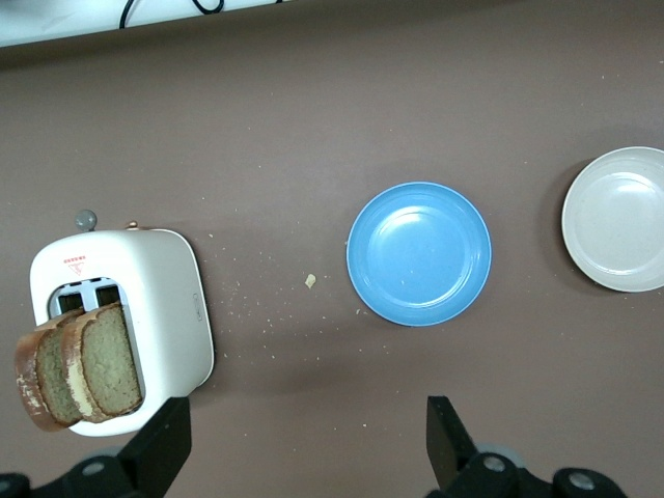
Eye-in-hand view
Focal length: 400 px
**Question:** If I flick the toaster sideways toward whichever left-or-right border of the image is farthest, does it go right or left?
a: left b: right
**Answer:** b

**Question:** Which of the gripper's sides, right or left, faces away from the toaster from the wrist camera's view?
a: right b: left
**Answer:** a

